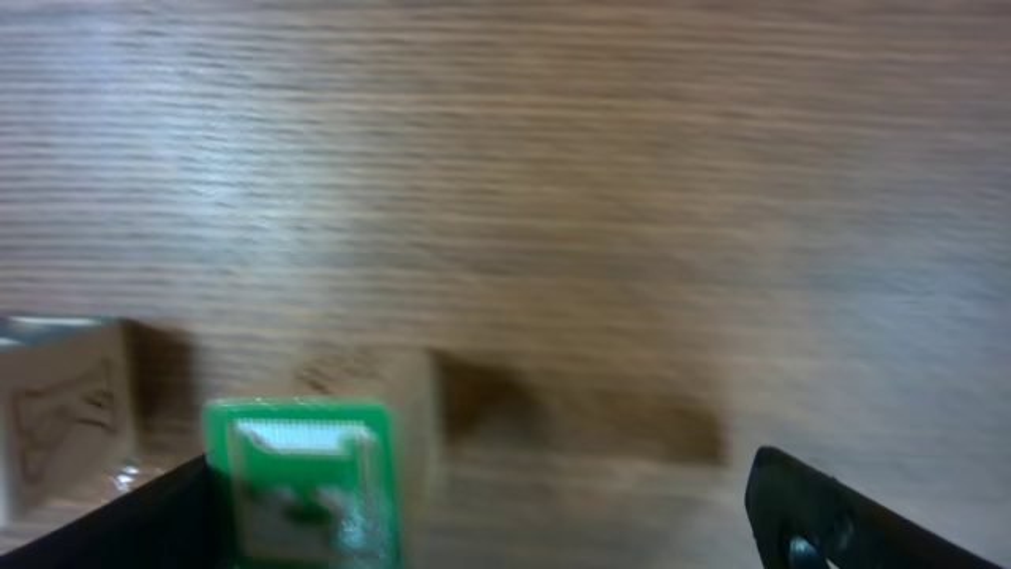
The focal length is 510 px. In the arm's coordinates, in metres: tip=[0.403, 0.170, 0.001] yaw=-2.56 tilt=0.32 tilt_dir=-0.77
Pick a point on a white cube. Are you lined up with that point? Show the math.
White cube: at (65, 372)
Where the gripper would land: (504, 444)
Offset right in the image ~ -0.081 m
Offset up in the image ~ 0.017 m
Image right, in the arm's axes = (cos(yaw), sin(yaw)) = (cos(-2.56), sin(-2.56)) = (-0.836, -0.549)
Image up, in the arm's axes = (-sin(yaw), cos(yaw)) = (0.549, -0.836)
Move = offset right * image right + offset up * image up = -0.081 * (-0.836, -0.549) + 0.017 * (0.549, -0.836) = (0.077, 0.030) m
Goal = tip + move = (0.403, 0.170) + (0.077, 0.030) = (0.480, 0.200) m
Distance to move = sqrt(0.077**2 + 0.030**2) = 0.083 m
Lined up (within 0.02 m)? 0.083 >= 0.02, so no
